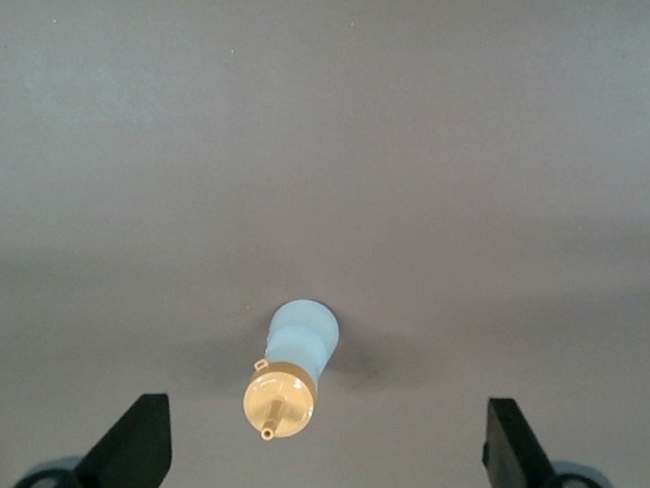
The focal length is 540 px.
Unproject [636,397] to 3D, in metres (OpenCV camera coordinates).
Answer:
(0.326, 0.161, 0.548)

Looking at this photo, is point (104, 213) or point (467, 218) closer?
point (467, 218)

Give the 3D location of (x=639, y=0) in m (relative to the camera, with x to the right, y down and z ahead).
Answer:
(0.297, -0.229, 0.472)

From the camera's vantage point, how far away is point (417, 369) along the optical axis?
564 mm

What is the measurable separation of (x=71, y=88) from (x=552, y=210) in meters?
0.488

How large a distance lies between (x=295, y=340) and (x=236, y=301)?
0.396ft

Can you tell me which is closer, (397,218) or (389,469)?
(397,218)

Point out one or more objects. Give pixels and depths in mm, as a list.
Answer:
- bottle [291, 364]: 425 mm

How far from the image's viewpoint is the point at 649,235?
0.514 meters

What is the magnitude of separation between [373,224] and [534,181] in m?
0.164

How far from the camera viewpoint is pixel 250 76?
20.52 inches

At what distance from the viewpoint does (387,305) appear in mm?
553

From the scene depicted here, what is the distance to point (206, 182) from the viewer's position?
0.546 metres

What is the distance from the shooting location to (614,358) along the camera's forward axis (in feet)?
1.778

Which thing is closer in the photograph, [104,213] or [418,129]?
[418,129]

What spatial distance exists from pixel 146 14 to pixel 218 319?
30.9 centimetres

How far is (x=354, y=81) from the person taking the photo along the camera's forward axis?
51.3cm

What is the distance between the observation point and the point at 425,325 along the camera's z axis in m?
0.554
